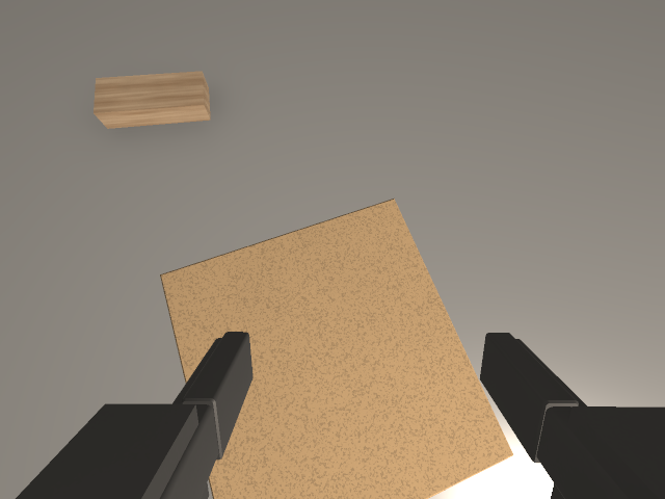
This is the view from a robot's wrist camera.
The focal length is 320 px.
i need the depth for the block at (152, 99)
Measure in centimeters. About 26.4 cm.
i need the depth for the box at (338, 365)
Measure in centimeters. About 14.3 cm.
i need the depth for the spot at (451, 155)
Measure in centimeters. About 28.9 cm.
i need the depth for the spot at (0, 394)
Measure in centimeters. About 21.2 cm.
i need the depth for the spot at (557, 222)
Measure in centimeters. About 27.6 cm.
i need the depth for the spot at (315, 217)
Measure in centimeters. About 26.3 cm.
